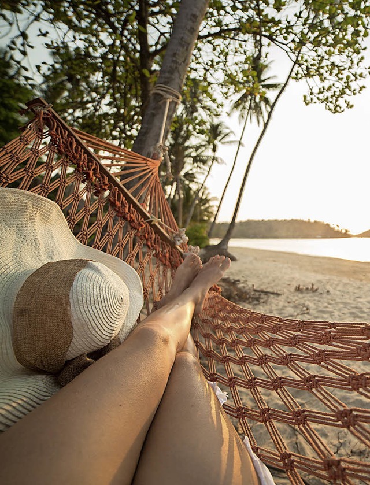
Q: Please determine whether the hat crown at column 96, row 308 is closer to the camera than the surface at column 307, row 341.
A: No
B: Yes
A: B
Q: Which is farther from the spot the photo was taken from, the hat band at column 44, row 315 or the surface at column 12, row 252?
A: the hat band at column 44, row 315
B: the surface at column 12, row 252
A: B
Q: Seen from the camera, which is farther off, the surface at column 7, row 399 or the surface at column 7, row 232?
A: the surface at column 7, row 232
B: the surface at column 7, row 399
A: A
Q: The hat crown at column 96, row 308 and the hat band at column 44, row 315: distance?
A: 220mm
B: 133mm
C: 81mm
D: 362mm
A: C
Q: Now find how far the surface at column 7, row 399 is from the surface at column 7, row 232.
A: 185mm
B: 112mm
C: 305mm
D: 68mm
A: C
